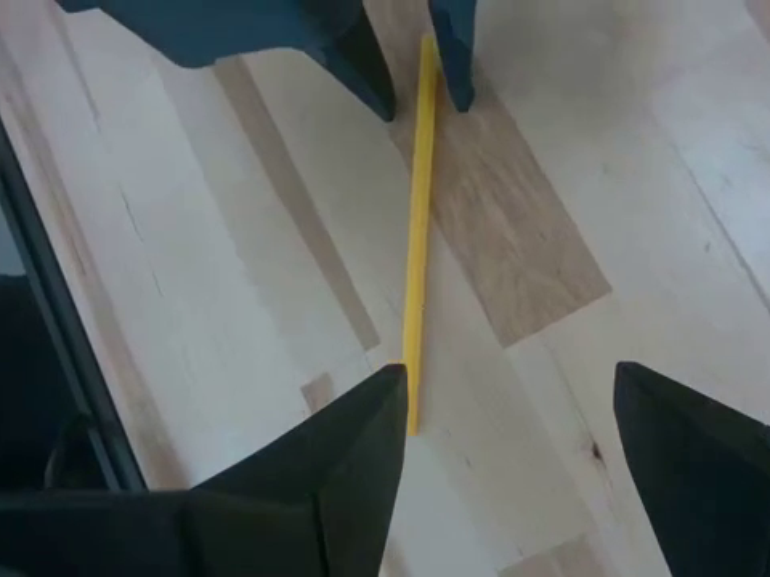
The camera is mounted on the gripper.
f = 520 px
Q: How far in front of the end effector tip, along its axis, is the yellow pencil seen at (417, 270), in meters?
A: Around 0.100 meters
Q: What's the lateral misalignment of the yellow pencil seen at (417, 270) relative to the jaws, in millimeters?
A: 28 millimeters to the left
